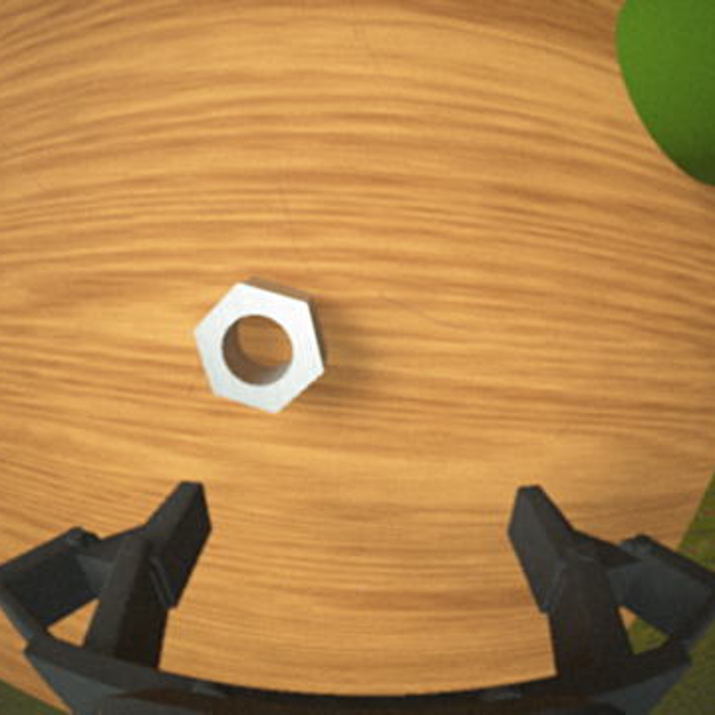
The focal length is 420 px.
Question: Which side of the fingers is the nut on, and how far over?
[A] 3.3 cm right
[B] 3.3 cm left
Answer: B

Question: Figure out if the end effector must move up or down in its own image frame to point at the nut.
[A] up
[B] down
Answer: A

Question: How far must the fingertips go to be at the surface at (118, 477)?
[A] 18.1 cm
[B] 10.6 cm
[C] 6.2 cm
[D] 3.6 cm
Answer: B

